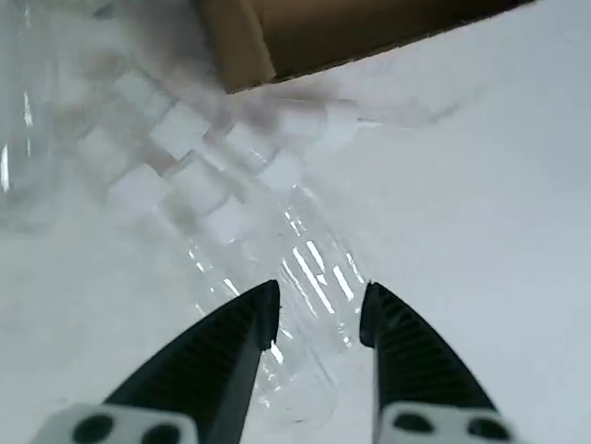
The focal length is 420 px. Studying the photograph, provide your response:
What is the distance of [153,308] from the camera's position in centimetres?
20.6

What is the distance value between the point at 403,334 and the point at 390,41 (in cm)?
18.0

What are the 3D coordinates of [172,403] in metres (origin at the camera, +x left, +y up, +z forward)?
(0.023, -0.035, 0.082)

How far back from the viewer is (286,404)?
0.832ft

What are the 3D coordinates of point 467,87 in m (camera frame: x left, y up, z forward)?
(-0.109, 0.086, 0.270)

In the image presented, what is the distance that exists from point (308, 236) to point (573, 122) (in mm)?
242

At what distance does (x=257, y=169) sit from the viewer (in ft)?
0.708

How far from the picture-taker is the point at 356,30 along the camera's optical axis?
0.727 ft

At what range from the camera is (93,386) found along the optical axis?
7.89 inches

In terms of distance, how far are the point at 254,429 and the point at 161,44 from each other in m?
0.209

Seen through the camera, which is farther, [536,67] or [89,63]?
[536,67]

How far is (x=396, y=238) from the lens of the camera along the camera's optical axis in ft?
0.872

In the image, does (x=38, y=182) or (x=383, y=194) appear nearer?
(x=38, y=182)

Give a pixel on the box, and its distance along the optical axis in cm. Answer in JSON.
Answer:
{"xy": [369, 24], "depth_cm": 22.4}

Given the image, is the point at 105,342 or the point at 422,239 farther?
the point at 422,239

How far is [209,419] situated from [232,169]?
14.7 cm

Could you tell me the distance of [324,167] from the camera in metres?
0.232

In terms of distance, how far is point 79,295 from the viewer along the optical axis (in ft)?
0.624

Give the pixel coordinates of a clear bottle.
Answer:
(307, 270)
